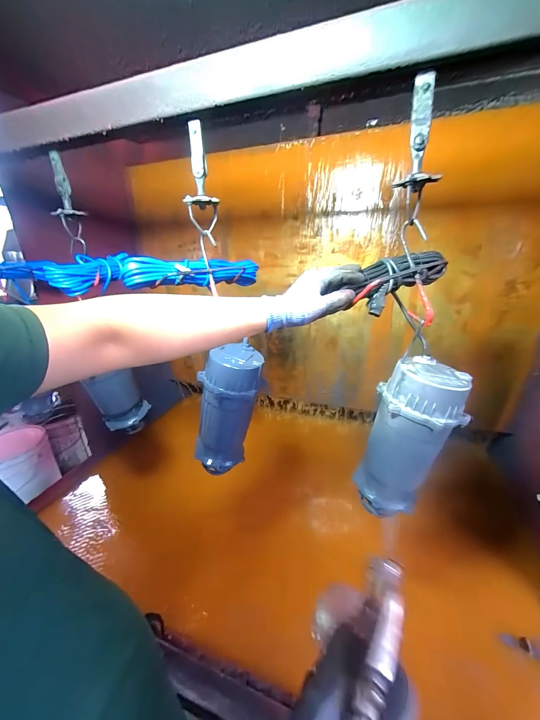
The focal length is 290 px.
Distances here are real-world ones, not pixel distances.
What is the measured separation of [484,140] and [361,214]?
16.83 inches

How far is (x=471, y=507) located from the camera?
1.171 meters

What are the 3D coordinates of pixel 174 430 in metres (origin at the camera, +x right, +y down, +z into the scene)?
(-0.545, 0.399, 1.646)

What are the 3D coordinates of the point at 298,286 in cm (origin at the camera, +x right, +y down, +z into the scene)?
(4.9, -12.5, 49.3)

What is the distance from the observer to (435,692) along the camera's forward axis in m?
0.782

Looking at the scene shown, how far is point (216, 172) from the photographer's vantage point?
137.5 cm

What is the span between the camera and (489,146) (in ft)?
3.038

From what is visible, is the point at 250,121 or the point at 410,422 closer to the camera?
the point at 410,422

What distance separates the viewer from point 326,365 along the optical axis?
1.475 meters

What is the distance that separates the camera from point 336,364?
1447 millimetres

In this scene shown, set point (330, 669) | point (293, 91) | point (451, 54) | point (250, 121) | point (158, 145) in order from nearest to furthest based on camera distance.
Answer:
1. point (330, 669)
2. point (451, 54)
3. point (293, 91)
4. point (250, 121)
5. point (158, 145)

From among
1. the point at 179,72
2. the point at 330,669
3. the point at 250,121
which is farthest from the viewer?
the point at 250,121

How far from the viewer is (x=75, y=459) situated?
1651mm

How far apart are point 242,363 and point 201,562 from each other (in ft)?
2.926

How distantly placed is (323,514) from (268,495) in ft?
0.819

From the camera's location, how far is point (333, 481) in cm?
128.3

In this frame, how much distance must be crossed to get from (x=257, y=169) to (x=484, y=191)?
0.900m

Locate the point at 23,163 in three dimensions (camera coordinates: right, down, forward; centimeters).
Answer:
(-63.9, -51.0, 74.9)

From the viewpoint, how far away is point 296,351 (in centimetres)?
151.4

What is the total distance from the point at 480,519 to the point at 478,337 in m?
0.713

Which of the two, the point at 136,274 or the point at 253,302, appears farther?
the point at 136,274

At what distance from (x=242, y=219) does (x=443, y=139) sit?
794mm
